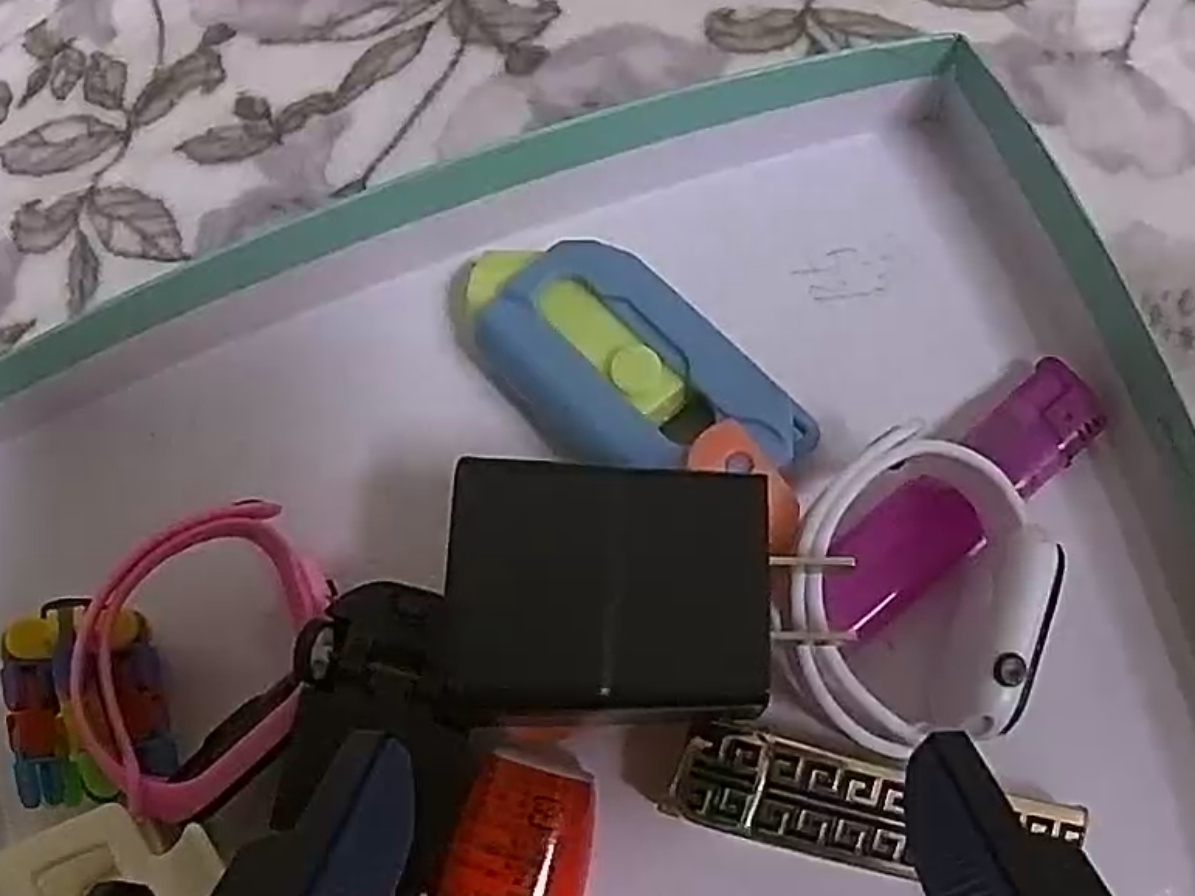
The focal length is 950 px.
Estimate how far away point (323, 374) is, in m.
0.213
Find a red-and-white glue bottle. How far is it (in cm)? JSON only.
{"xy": [512, 876], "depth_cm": 15.9}
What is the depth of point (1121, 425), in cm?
18.7
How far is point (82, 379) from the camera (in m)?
0.209
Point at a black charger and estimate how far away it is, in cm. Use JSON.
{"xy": [597, 589], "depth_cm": 14.3}
